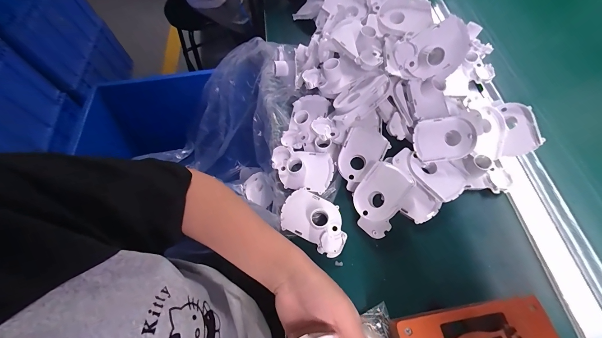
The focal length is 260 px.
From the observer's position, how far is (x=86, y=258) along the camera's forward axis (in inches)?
7.54

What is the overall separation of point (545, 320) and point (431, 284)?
0.11m

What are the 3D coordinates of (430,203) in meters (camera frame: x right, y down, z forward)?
(0.191, 0.050, 0.383)

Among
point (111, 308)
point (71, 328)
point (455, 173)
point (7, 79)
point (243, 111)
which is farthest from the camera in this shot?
point (7, 79)

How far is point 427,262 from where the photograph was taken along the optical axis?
1.166 feet

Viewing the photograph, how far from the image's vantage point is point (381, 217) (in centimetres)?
36.4

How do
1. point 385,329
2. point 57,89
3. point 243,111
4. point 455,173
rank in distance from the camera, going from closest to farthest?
point 385,329
point 455,173
point 243,111
point 57,89

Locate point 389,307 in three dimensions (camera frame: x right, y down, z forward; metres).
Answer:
(0.115, 0.179, 0.336)

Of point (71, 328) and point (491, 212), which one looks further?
point (491, 212)

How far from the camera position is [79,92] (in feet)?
3.57

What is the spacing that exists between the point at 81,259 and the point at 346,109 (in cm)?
33.6

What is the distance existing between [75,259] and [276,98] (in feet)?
1.27

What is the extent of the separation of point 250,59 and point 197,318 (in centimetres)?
52.8

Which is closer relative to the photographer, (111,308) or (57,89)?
(111,308)

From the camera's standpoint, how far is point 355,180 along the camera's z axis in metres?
0.40

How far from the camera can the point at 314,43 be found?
0.43 m

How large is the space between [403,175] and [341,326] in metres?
0.22

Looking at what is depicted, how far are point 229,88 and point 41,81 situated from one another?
0.84m

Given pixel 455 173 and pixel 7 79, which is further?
pixel 7 79

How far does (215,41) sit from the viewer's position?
1296mm

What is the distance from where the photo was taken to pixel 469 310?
27.2cm

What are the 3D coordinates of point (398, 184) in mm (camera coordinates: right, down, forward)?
(137, 21, 366)

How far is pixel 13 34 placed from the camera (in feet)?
2.83
